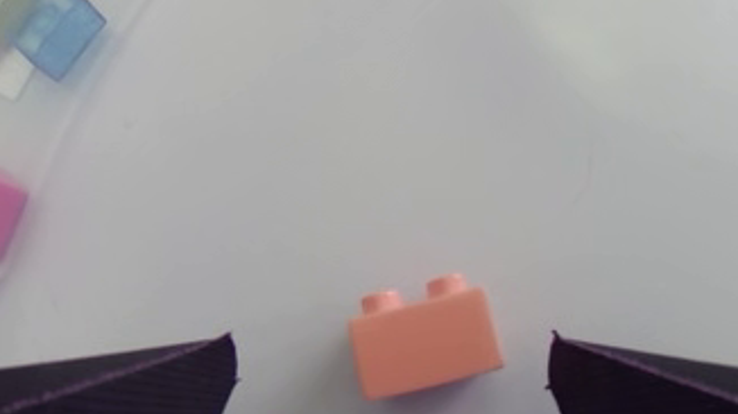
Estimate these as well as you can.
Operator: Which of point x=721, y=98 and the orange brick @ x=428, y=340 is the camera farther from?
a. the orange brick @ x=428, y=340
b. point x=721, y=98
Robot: b.
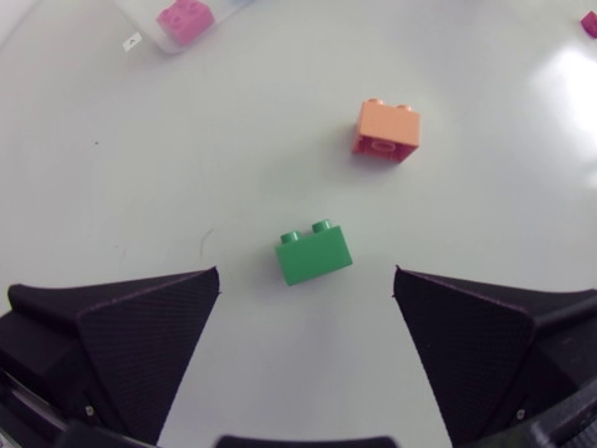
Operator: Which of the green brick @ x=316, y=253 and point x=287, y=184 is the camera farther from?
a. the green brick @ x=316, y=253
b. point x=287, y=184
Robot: b.
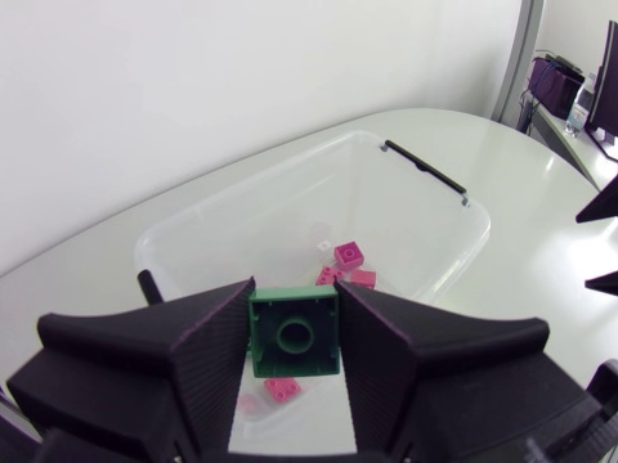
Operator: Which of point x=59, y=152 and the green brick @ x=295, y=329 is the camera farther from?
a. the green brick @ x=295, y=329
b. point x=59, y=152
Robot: b.
